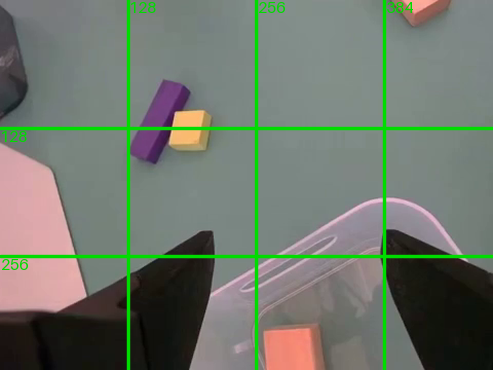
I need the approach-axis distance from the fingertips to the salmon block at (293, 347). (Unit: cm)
about 5 centimetres
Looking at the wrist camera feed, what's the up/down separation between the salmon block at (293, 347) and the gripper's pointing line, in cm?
10 centimetres down
